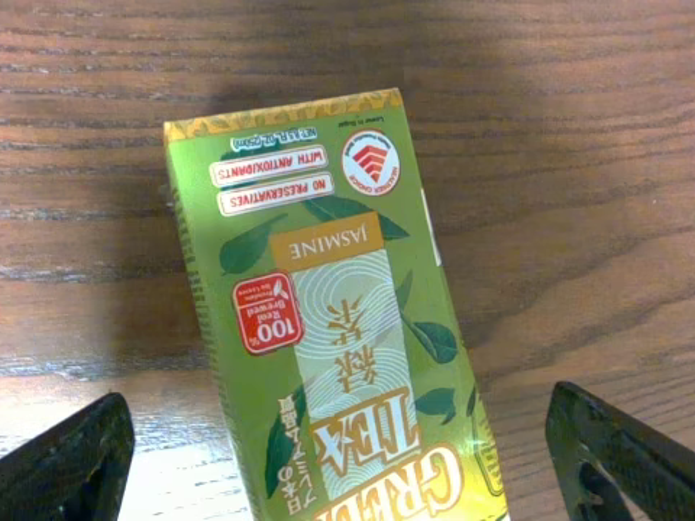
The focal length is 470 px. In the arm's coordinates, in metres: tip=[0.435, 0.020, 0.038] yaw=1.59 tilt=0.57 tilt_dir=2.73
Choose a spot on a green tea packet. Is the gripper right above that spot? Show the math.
Green tea packet: at (365, 443)
Where the gripper would land: (324, 425)
Gap right in the image ≈ 0.010 m
Gap up in the image ≈ -0.005 m
Image right, in the arm's axes = (cos(yaw), sin(yaw)) = (cos(1.59), sin(1.59)) = (-0.019, 1.000)
Image up, in the arm's axes = (-sin(yaw), cos(yaw)) = (-1.000, -0.019)
Move = gap right × image right + gap up × image up = 0.010 × (-0.019, 1.000) + (-0.005) × (-1.000, -0.019) = (0.005, 0.010) m
Goal = tip + move = (0.435, 0.020) + (0.005, 0.010) = (0.440, 0.030) m
Length of the move = √(0.005² + 0.010²) = 0.011 m
Lined up (within 0.02 m)? 0.011 < 0.02, so yes
